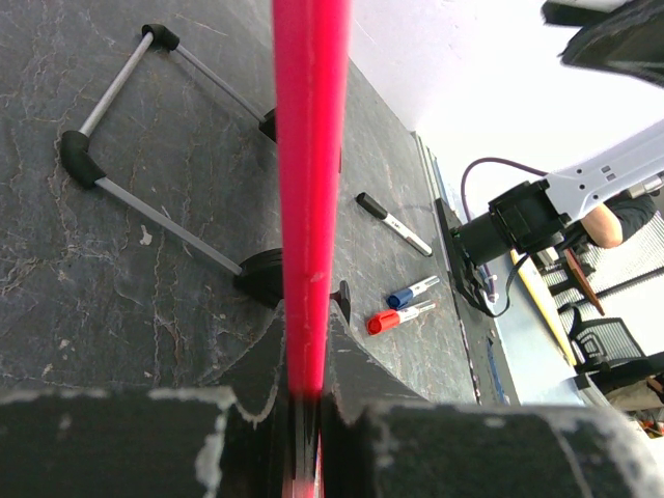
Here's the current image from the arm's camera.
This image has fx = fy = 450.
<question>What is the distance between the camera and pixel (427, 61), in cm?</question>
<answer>approximately 77.0 centimeters</answer>
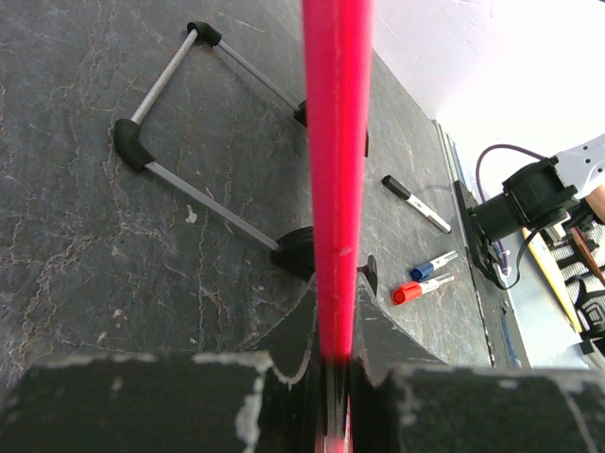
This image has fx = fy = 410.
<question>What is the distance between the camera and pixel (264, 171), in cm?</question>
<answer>approximately 27.9 centimeters</answer>
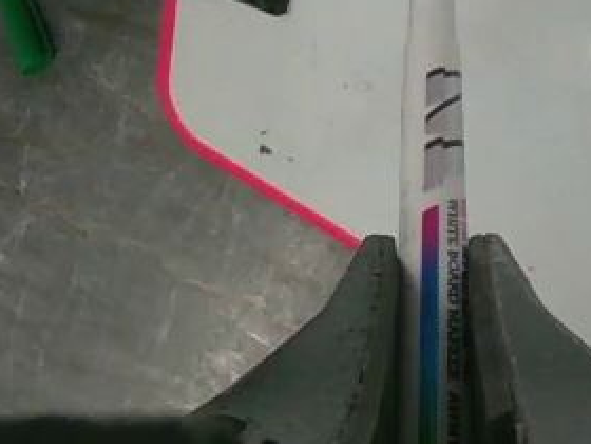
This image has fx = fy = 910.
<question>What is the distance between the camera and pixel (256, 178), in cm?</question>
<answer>approximately 35.8 centimeters</answer>
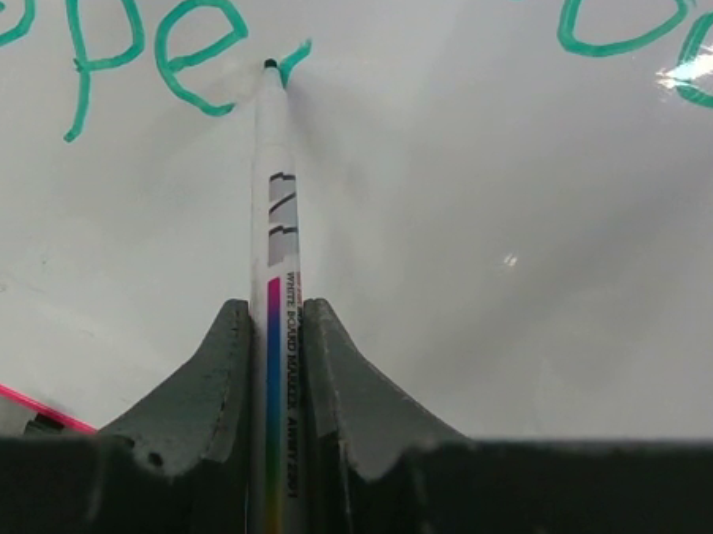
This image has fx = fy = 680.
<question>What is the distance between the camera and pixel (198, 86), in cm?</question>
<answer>approximately 18.2 centimeters</answer>
